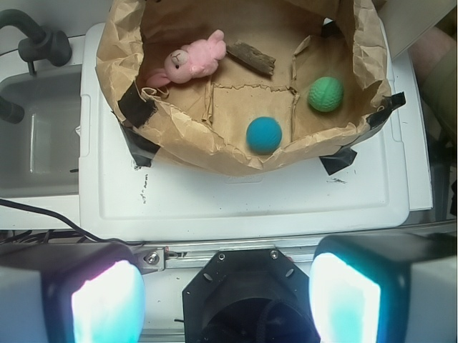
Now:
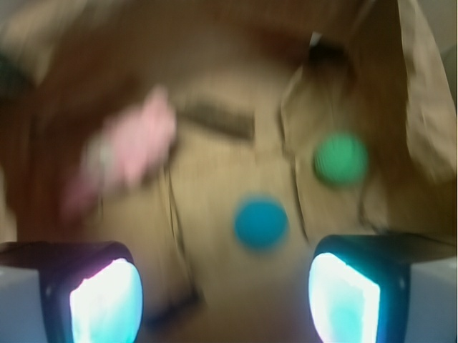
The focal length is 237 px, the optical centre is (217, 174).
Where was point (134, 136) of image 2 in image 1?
[200, 53]
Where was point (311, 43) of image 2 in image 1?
[323, 24]
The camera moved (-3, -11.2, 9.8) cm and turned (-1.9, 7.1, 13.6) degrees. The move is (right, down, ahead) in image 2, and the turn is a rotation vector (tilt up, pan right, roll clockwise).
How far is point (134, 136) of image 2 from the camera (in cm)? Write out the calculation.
In image 1: (200, 53)
Lens distortion: small
Without the rotation = (200, 53) rotated by (1.9, -7.1, -13.6) degrees = (139, 51)
Disparity in y = 51 − 136 = -85 px
Pixels from centre = 51 − 174 = -123 px
Depth = (focal length × move down − pixels from centre × move ahead) / disparity = (237 × (-11.2) − (-123) × 9.8) / (-85) = (-2654.4 − (-1205.4)) / (-85) = -1449 / (-85) = 17.0 cm
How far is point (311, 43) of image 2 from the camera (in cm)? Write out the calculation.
In image 1: (323, 24)
Lens distortion: too large to triangulate
Estimated depth ≈ 19.3 cm
